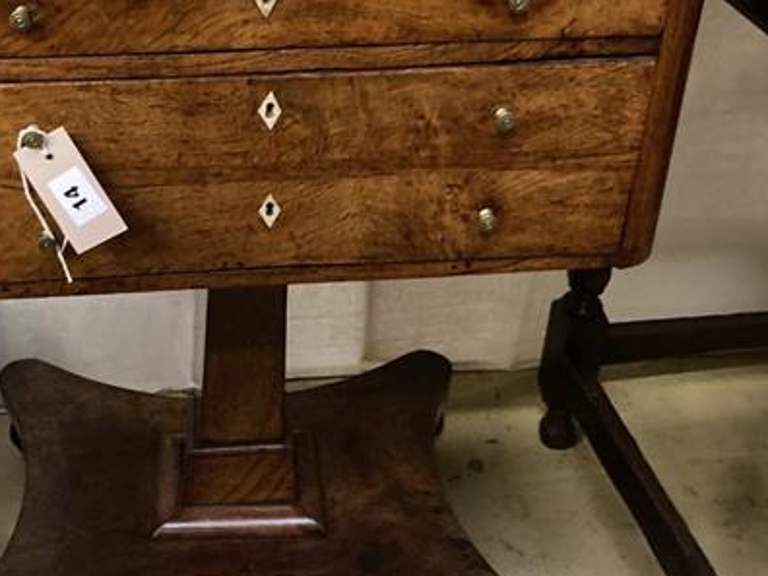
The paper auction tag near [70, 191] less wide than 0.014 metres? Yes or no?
no

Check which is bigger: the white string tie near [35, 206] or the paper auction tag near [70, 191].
white string tie

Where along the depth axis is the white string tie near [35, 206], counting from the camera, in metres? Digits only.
1.076

